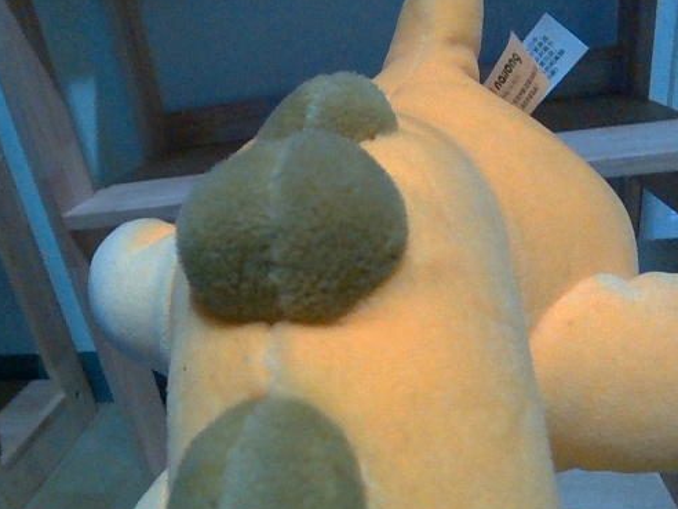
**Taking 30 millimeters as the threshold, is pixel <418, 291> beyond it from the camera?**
Yep

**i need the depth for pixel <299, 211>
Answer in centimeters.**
Somewhere near 6.1 centimeters.

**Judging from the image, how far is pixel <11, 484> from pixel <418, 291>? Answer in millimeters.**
It's about 1032 millimeters.

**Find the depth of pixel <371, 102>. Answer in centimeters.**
8.5 centimeters, roughly.

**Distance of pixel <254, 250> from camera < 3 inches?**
Yep

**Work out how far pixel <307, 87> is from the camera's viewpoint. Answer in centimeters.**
8.7 centimeters.

